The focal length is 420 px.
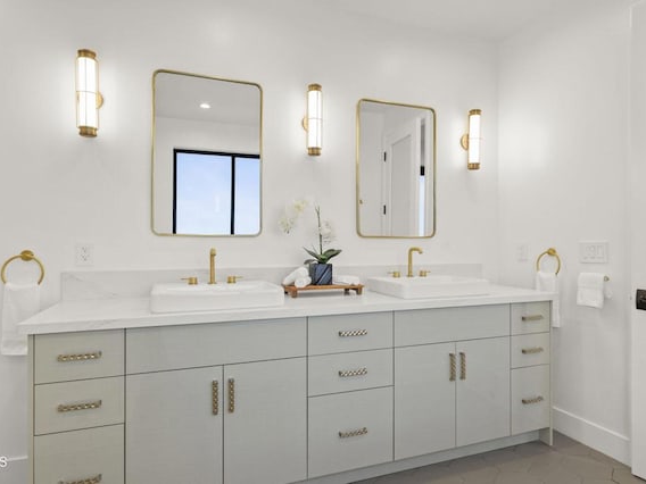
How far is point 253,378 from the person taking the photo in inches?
70.2

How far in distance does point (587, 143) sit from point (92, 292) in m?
2.79

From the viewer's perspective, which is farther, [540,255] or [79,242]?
[540,255]

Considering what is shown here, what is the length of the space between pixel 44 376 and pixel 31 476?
0.35 metres

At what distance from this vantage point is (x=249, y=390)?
178 cm

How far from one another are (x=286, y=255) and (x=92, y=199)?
104 cm

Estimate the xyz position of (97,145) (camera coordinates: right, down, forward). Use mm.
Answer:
(-1129, -481, 2106)

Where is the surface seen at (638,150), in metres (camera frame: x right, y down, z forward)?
(1.54, -0.45, 2.07)

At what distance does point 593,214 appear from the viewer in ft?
7.82

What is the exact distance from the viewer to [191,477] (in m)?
1.70

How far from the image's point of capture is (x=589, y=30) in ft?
7.90

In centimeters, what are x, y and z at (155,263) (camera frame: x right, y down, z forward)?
(-88, 11, 220)

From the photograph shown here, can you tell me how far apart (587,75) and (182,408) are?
2.73 meters

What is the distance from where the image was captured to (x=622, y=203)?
223 centimetres

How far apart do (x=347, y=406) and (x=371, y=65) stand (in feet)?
6.61

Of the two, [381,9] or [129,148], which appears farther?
[381,9]

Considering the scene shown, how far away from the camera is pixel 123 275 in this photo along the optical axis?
6.97 ft

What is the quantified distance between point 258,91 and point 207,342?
4.72 ft

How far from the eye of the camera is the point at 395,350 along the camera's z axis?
2.03 metres

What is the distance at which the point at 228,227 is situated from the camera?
2332 mm

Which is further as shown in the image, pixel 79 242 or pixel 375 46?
pixel 375 46
